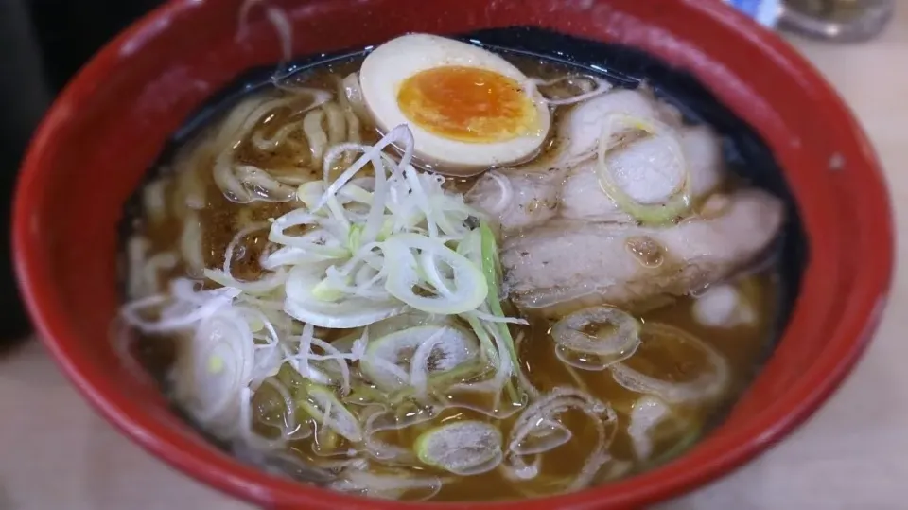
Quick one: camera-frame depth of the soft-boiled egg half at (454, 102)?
The range from the camera to the soft-boiled egg half at (454, 102) is 337 millimetres.
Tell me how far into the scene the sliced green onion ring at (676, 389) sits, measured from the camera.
The depth of the sliced green onion ring at (676, 389) is 293 millimetres.
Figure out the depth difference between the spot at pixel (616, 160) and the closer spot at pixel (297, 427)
The camera's distance to the spot at pixel (616, 160) is greater than its distance to the spot at pixel (297, 427) by 46 millimetres.
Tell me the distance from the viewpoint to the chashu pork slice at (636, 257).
The chashu pork slice at (636, 257) sits 309 millimetres from the camera.
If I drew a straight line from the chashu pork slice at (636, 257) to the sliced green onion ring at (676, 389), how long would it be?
From the chashu pork slice at (636, 257) to the sliced green onion ring at (676, 389) it is 35 millimetres.
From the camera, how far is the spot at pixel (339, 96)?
From the lens, the spot at pixel (339, 96) is about 348 millimetres away.
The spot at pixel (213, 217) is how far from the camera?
The estimated depth of the spot at pixel (213, 217) from the camera is 316 millimetres.
